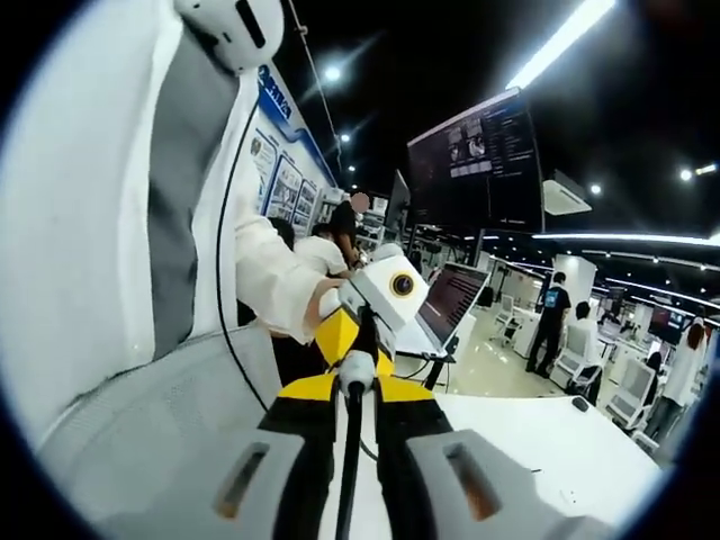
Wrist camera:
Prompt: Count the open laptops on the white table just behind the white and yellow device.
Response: One

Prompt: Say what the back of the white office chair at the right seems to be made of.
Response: Mesh with a plastic frame

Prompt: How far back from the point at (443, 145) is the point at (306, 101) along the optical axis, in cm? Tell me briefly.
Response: 180.8cm, approximately.

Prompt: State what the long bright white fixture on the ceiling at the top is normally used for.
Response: Lighting the room

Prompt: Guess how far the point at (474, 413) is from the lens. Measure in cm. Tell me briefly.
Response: Looks like 53.3cm.

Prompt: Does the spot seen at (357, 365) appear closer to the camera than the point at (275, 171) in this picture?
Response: Yep

